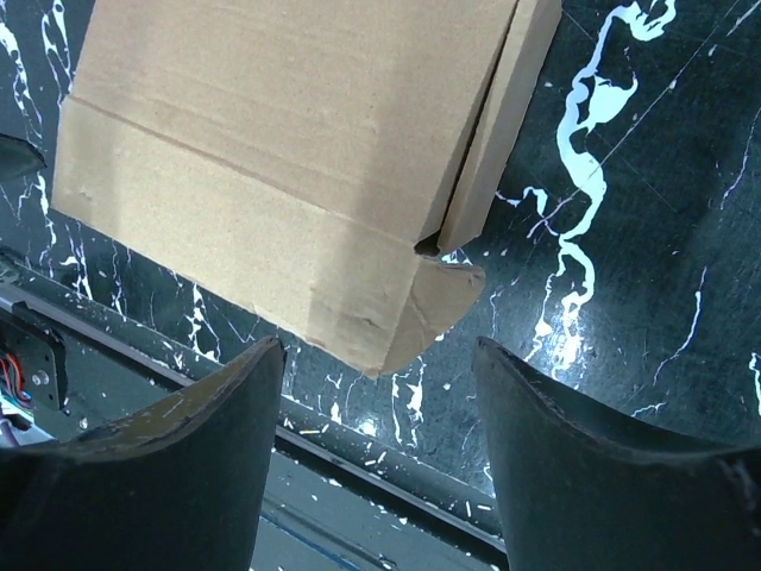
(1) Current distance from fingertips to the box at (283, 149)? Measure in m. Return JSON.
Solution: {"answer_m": 0.079}
